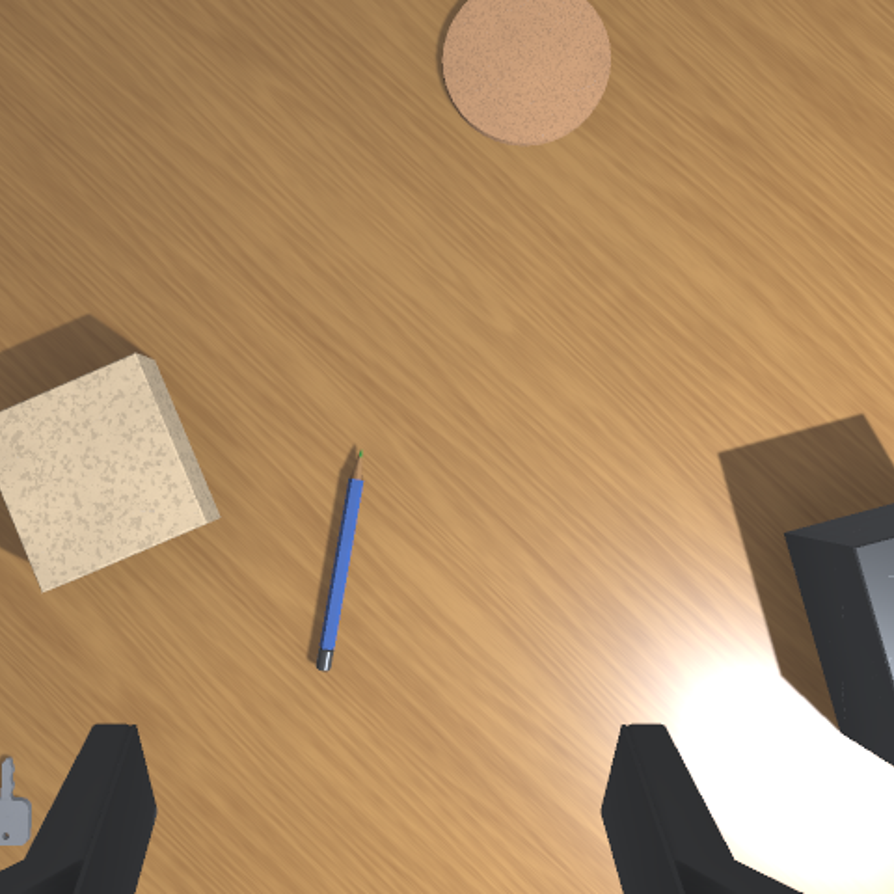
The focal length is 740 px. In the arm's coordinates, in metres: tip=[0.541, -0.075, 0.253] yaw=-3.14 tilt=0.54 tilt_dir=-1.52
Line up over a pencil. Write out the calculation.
Pencil: pixel (341, 567)
Spot straight below the gripper: (392, 541)
Error right in the image ≈ -0.027 m
Error up in the image ≈ -0.013 m
Image right, in the arm's axes = (cos(yaw), sin(yaw)) = (cos(-3.14), sin(-3.14)) = (-1.000, -0.002)
Image up, in the arm's axes = (-sin(yaw), cos(yaw)) = (0.002, -1.000)
Move = error right × image right + error up × image up = -0.027 × (-1.000, -0.002) + (-0.013) × (0.002, -1.000) = (0.027, 0.013) m
New position = tip + move = (0.541, -0.075) + (0.027, 0.013) = (0.568, -0.062) m
Length of the move = √(0.027² + 0.013²) = 0.030 m
Lined up already (within 0.02 m)? 0.030 ≥ 0.02, so no
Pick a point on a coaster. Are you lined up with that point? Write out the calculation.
Coaster: pixel (526, 67)
Spot straight below the gripper: (392, 541)
Error right in the image ≈ 0.071 m
Error up in the image ≈ 0.254 m
Image right, in the arm's axes = (cos(yaw), sin(yaw)) = (cos(-3.14), sin(-3.14)) = (-1.000, -0.002)
Image up, in the arm's axes = (-sin(yaw), cos(yaw)) = (0.002, -1.000)
Move = error right × image right + error up × image up = 0.071 × (-1.000, -0.002) + 0.254 × (0.002, -1.000) = (-0.070, -0.254) m
New position = tip + move = (0.541, -0.075) + (-0.070, -0.254) = (0.471, -0.329) m
Length of the move = √((-0.070)² + (-0.254)²) = 0.263 m
Lined up (within 0.02 m)? 0.263 ≥ 0.02, so no
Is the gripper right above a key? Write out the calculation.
Key: pixel (8, 814)
Spot straight below the gripper: (392, 541)
Error right in the image ≈ -0.208 m
Error up in the image ≈ -0.149 m
Image right, in the arm's axes = (cos(yaw), sin(yaw)) = (cos(-3.14), sin(-3.14)) = (-1.000, -0.002)
Image up, in the arm's axes = (-sin(yaw), cos(yaw)) = (0.002, -1.000)
Move = error right × image right + error up × image up = -0.208 × (-1.000, -0.002) + (-0.149) × (0.002, -1.000) = (0.208, 0.149) m
New position = tip + move = (0.541, -0.075) + (0.208, 0.149) = (0.749, 0.074) m
Length of the move = √(0.208² + 0.149²) = 0.256 m
Lined up (within 0.02 m)? 0.256 ≥ 0.02, so no
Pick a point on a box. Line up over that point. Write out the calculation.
Box: pixel (95, 470)
Spot straight below the gripper: (392, 541)
Error right in the image ≈ -0.150 m
Error up in the image ≈ 0.038 m
Image right, in the arm's axes = (cos(yaw), sin(yaw)) = (cos(-3.14), sin(-3.14)) = (-1.000, -0.002)
Image up, in the arm's axes = (-sin(yaw), cos(yaw)) = (0.002, -1.000)
Move = error right × image right + error up × image up = -0.150 × (-1.000, -0.002) + 0.038 × (0.002, -1.000) = (0.150, -0.038) m
New position = tip + move = (0.541, -0.075) + (0.150, -0.038) = (0.691, -0.113) m
Length of the move = √(0.150² + (-0.038)²) = 0.155 m
Lined up already (within 0.02 m)? 0.155 ≥ 0.02, so no
